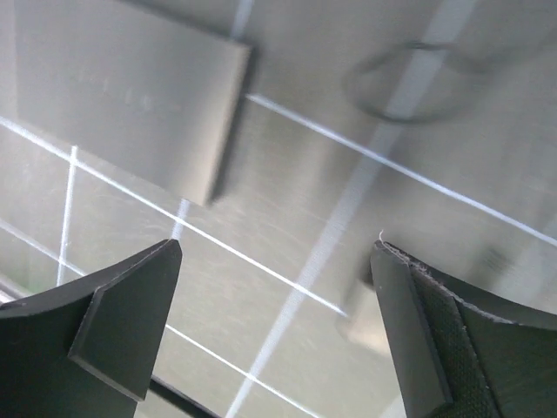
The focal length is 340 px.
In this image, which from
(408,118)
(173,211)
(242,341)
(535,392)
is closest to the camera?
(535,392)

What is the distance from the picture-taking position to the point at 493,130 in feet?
0.57

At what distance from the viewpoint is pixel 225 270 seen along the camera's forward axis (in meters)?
0.26

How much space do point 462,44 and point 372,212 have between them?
9.9 centimetres

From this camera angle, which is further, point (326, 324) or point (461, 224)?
point (326, 324)

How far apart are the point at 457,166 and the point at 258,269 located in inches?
5.83

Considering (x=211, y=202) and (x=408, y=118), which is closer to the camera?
(x=408, y=118)

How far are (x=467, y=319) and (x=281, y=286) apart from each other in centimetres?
18.6

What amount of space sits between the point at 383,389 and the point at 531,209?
164 millimetres

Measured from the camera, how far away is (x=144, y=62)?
211mm

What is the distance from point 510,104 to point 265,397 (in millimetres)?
283

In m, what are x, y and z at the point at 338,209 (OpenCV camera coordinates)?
(0.037, 0.001, 0.216)

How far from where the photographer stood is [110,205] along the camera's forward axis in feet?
0.91

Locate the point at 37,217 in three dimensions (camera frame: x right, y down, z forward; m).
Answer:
(-0.224, 0.008, 0.312)

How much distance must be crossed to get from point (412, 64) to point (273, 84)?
7.7 cm

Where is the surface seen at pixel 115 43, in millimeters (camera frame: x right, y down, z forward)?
(-105, -105, 215)

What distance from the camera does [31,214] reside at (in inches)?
12.34

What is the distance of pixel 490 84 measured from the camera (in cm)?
16.7

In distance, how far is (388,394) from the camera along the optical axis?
0.25m

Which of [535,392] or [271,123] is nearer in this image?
[535,392]

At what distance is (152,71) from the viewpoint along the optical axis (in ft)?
0.69

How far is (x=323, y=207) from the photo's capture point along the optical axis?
219 millimetres

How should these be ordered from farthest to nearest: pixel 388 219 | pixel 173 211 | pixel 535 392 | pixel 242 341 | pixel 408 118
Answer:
pixel 242 341 > pixel 173 211 > pixel 388 219 > pixel 408 118 > pixel 535 392
